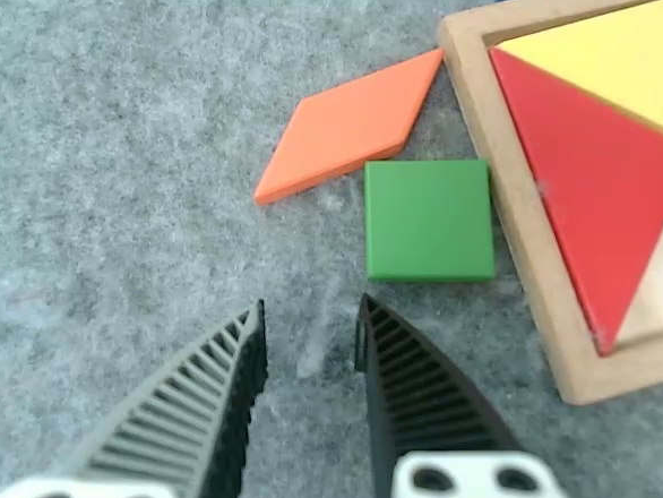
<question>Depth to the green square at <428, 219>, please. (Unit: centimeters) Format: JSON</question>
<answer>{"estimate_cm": 14.4}</answer>
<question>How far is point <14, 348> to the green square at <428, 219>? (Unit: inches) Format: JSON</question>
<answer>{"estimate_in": 4.9}</answer>
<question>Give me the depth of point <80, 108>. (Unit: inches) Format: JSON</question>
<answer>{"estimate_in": 6.4}</answer>
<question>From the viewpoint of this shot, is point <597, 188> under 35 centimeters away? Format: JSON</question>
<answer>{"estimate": true}</answer>
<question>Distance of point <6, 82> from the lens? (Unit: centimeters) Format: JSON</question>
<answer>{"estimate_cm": 16.3}</answer>
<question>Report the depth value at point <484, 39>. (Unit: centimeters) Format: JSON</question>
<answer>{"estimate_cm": 16.0}</answer>
